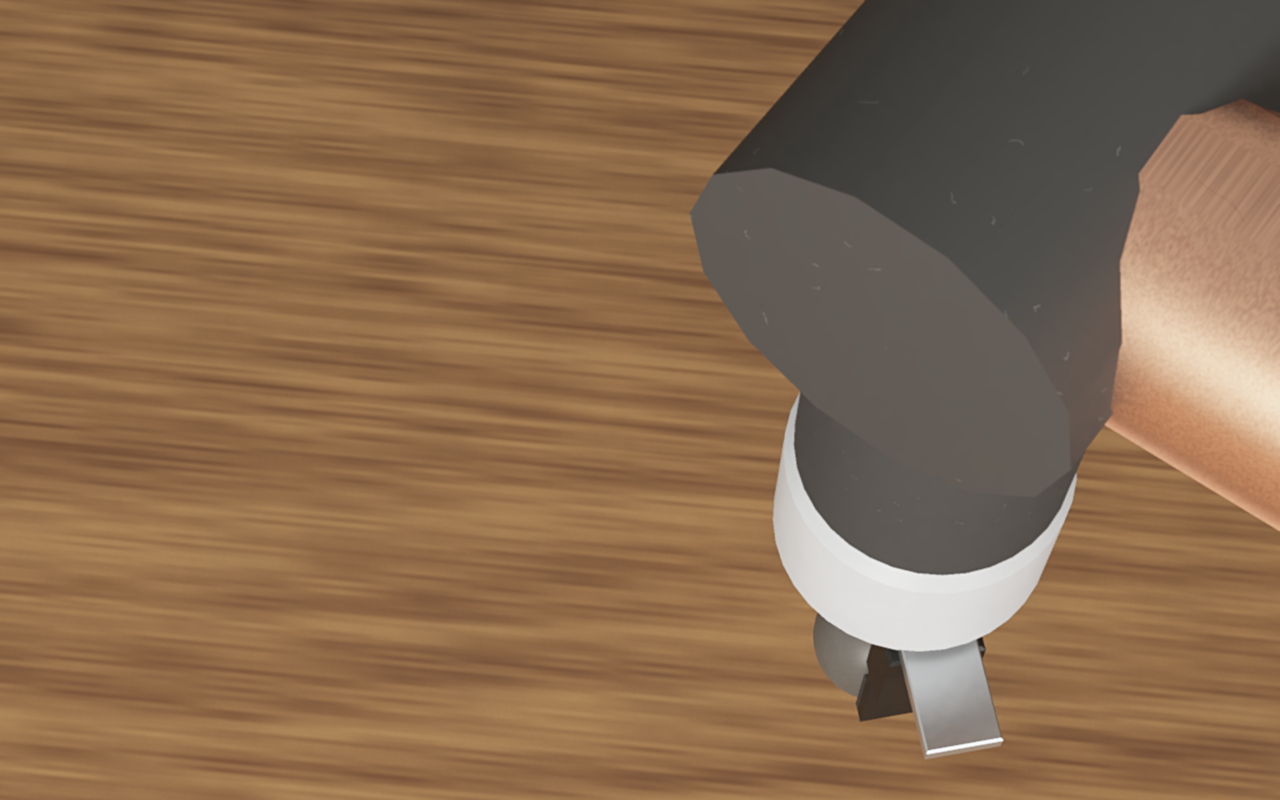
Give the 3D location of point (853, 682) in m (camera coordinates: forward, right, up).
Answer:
(0.794, 0.065, -0.086)

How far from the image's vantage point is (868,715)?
2.592ft

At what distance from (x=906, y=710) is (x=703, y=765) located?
5.90 inches

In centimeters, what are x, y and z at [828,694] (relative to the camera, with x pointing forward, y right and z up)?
(93.8, 6.8, -10.6)

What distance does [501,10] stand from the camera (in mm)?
1064

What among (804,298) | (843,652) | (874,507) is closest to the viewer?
(804,298)

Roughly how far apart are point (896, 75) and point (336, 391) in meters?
0.51

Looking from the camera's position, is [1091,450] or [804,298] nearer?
[804,298]

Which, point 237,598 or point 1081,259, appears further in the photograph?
point 237,598

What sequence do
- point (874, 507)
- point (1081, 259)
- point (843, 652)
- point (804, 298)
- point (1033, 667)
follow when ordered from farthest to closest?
point (1033, 667), point (843, 652), point (874, 507), point (804, 298), point (1081, 259)

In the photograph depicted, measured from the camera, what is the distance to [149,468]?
3.192 ft

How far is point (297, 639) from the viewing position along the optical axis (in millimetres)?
944

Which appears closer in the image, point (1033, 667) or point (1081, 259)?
point (1081, 259)

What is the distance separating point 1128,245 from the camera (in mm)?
502

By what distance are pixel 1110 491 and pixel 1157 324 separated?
481mm

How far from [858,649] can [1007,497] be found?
18.0 cm

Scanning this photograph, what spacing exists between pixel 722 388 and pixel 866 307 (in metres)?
0.47

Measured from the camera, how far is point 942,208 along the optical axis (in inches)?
19.25

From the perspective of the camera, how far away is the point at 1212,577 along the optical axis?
960mm

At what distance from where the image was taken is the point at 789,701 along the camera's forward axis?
93.7 cm

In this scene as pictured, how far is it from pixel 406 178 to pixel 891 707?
346mm

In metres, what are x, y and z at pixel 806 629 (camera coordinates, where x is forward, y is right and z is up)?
(0.949, 0.061, -0.084)

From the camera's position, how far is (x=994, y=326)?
1.617 feet
